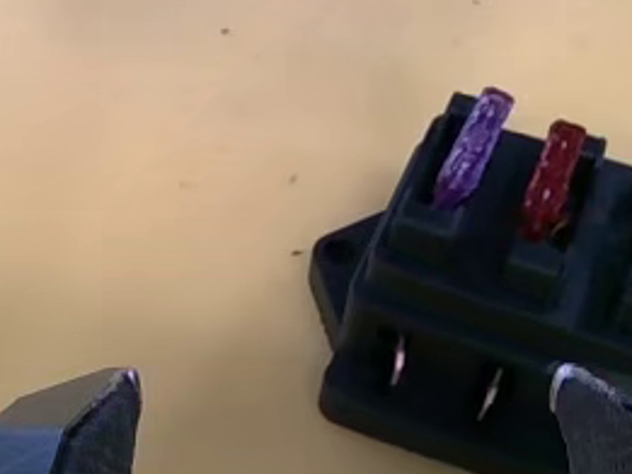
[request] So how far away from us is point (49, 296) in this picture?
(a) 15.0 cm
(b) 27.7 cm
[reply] a
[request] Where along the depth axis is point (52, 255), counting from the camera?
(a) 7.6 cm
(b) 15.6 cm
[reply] b
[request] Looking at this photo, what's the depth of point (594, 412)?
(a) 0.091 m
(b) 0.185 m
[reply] a
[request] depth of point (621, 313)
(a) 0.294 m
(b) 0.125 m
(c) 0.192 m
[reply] b
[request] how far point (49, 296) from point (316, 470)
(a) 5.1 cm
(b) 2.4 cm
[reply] a
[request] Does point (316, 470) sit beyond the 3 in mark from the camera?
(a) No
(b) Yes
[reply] b
